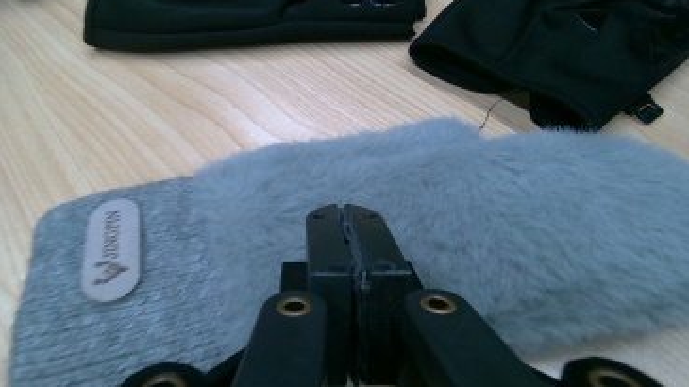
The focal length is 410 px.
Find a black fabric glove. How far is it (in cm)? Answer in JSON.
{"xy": [146, 16], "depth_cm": 21.6}
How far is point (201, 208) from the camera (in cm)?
12.6
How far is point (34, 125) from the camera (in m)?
0.204
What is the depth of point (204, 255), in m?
0.112
